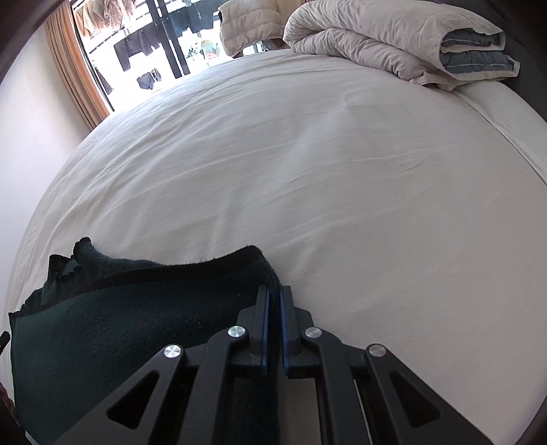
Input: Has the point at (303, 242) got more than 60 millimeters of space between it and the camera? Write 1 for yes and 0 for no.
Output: 1
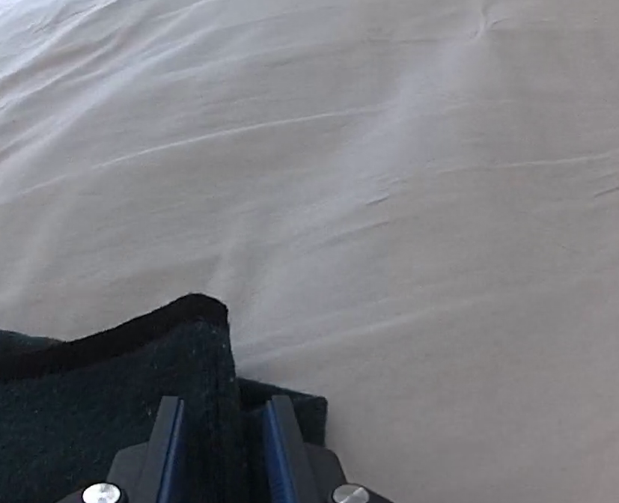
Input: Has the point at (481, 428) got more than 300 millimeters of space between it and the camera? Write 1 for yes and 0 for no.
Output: 0
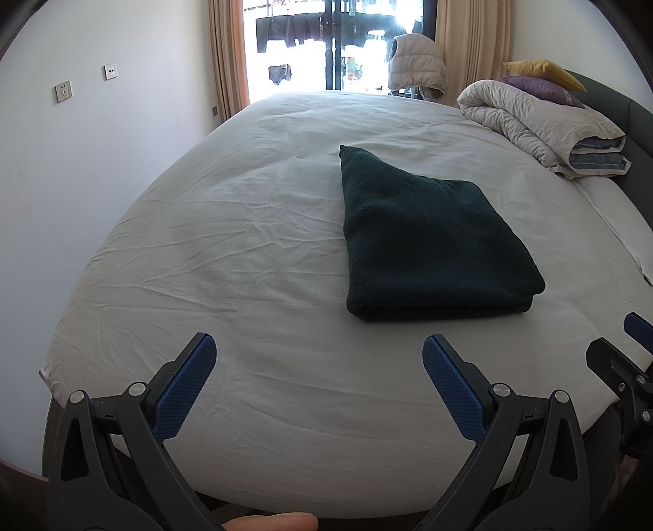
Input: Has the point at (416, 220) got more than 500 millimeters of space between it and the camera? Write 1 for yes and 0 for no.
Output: 0
